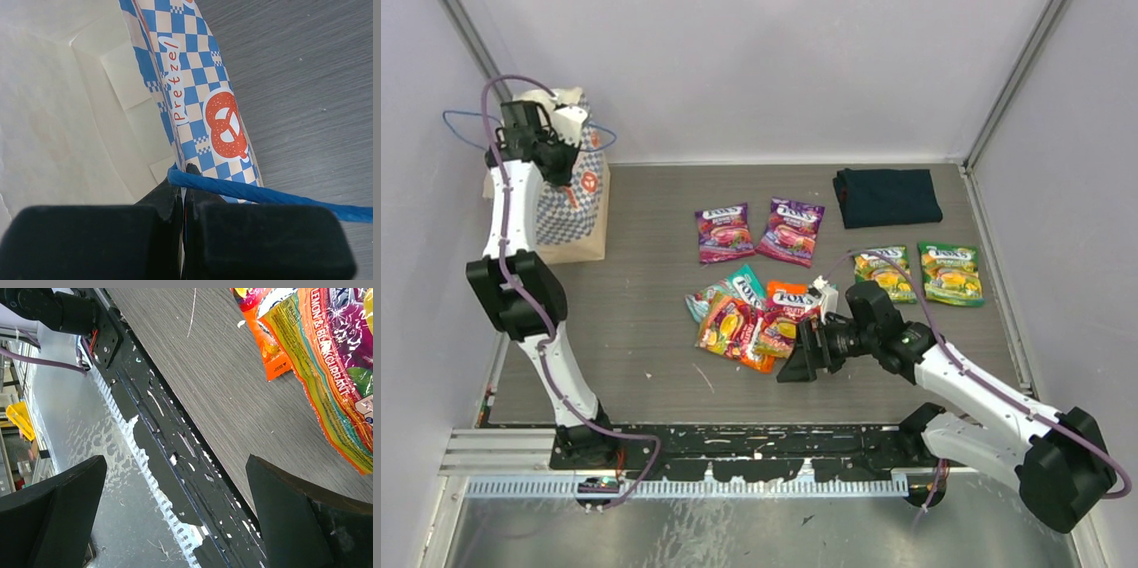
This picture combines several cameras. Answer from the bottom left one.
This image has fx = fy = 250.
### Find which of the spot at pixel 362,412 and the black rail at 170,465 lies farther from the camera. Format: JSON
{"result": "black rail at 170,465"}

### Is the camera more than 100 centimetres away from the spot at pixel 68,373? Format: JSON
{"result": false}

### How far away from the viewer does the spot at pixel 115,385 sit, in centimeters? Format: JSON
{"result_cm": 41}

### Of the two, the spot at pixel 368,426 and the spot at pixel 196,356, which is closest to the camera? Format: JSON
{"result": "spot at pixel 368,426"}

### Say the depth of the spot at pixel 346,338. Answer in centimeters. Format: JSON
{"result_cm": 14}

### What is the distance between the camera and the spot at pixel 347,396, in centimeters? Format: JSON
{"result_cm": 15}

